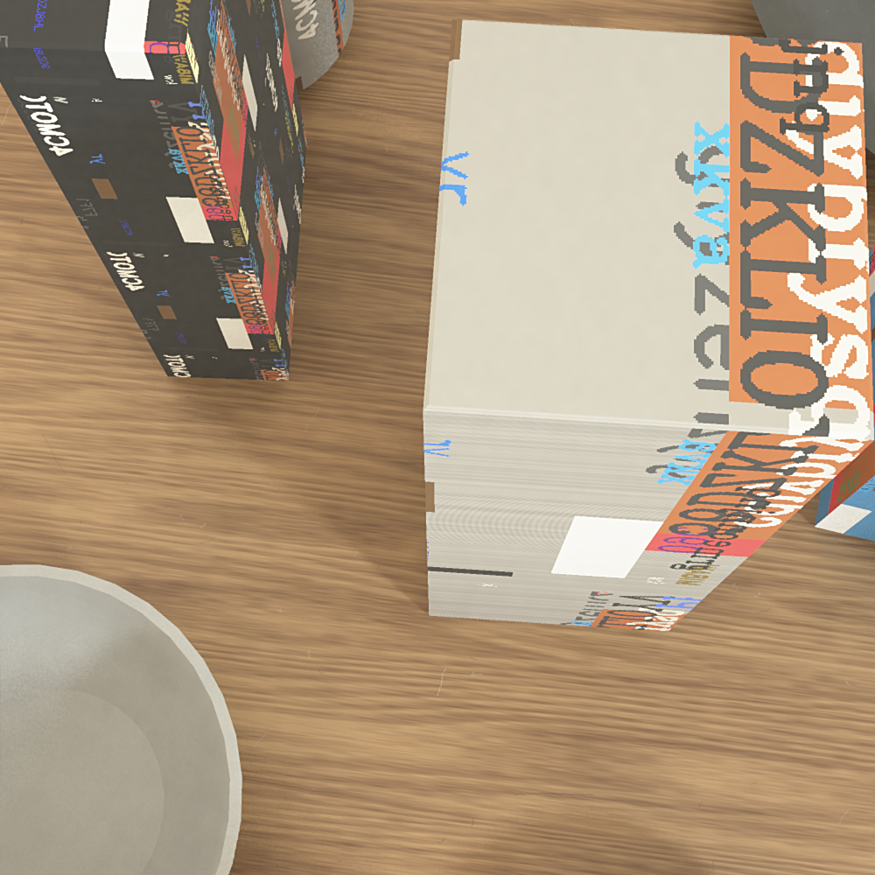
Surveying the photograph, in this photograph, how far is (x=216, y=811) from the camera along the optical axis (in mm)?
348

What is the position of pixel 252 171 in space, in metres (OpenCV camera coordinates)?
(-0.045, -0.065, 0.323)

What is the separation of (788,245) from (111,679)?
0.240 meters

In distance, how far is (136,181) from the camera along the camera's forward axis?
0.288 meters

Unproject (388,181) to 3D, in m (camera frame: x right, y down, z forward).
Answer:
(-0.016, -0.083, 0.430)

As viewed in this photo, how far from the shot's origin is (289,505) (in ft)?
1.305

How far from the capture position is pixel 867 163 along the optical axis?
432 mm

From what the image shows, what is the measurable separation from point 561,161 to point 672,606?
0.164m

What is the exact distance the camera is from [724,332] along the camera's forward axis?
208 millimetres

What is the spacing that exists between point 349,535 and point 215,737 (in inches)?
2.96

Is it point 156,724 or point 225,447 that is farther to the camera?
point 225,447

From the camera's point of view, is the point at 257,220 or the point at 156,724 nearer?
the point at 257,220

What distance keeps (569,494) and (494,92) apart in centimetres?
7.5

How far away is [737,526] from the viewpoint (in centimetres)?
26.1

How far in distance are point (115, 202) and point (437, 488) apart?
4.23 inches

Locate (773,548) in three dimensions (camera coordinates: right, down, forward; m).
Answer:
(0.100, 0.033, 0.394)

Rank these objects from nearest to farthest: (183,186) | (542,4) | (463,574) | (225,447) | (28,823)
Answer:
(183,186), (463,574), (28,823), (225,447), (542,4)

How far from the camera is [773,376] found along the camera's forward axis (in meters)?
0.206

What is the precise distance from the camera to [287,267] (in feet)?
1.299

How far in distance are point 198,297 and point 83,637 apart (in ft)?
0.331

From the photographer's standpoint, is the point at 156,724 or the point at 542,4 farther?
the point at 542,4

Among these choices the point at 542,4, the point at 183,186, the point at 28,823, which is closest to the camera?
the point at 183,186

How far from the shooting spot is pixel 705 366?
8.13 inches
